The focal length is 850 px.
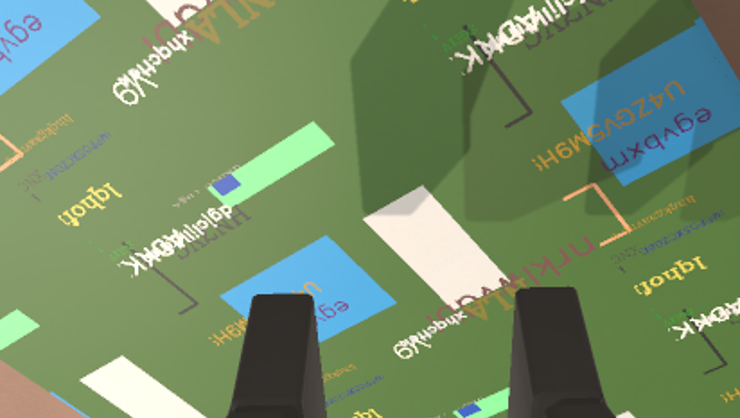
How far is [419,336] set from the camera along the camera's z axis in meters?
0.15

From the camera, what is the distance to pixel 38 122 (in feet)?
0.41

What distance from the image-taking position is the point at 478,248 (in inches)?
5.31

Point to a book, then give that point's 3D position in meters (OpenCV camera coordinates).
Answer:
(263, 95), at (-0.015, -0.016, 0.119)

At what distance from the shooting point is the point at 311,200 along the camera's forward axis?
0.13 meters

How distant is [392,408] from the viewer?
0.528 feet

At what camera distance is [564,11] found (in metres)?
0.11

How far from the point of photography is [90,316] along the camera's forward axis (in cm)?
14.9

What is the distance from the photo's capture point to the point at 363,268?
0.455ft
